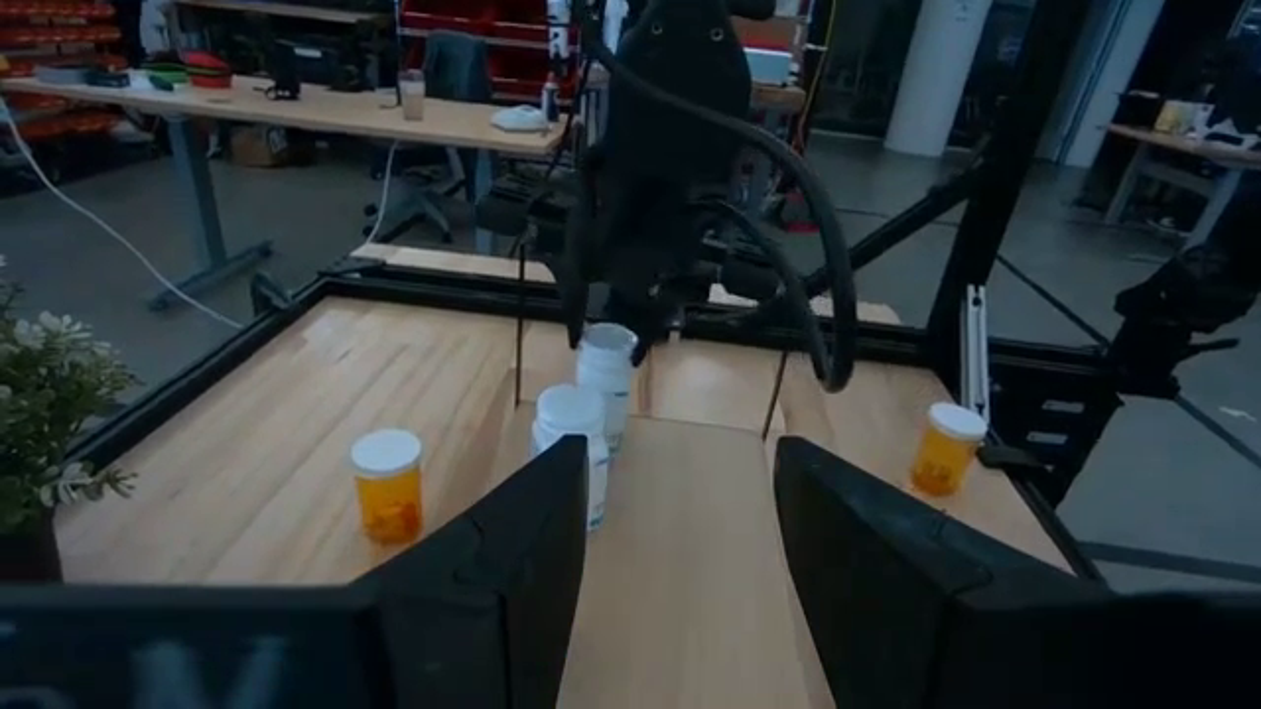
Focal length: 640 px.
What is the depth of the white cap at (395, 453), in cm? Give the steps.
Real span ≈ 4.3 cm
Endpoints: (351, 453), (420, 453)
Apparent span = 420 − 351 = 69 px
Distance = focal length × real span / apparent span = 640 × 4.3 / 69 = 39.9 cm
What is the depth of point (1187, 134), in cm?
431.7
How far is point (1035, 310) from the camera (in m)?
3.376
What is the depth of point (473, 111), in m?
2.557
